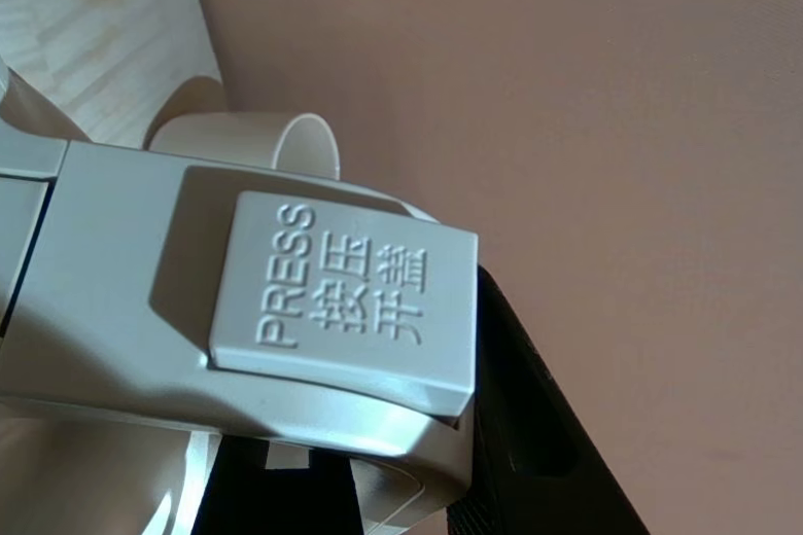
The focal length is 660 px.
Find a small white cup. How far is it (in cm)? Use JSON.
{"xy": [258, 140], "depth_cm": 35.9}
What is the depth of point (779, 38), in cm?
30.0
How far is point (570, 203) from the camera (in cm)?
40.4
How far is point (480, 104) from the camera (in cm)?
38.9
